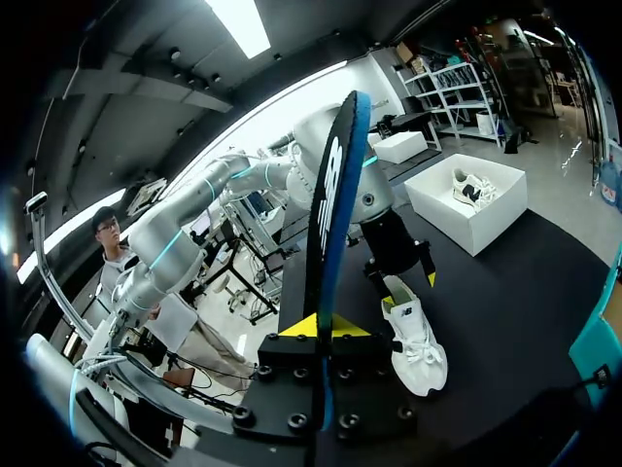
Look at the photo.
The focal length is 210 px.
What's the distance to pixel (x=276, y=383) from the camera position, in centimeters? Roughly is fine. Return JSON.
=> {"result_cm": 6}
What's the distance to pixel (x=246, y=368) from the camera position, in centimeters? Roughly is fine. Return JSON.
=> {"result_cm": 136}
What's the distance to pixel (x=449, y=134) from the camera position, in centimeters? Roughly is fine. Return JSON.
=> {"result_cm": 345}
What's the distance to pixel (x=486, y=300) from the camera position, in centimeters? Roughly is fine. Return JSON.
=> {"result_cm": 36}
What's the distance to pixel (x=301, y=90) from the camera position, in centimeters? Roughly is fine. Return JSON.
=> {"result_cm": 364}
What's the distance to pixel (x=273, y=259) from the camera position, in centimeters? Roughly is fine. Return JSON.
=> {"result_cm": 201}
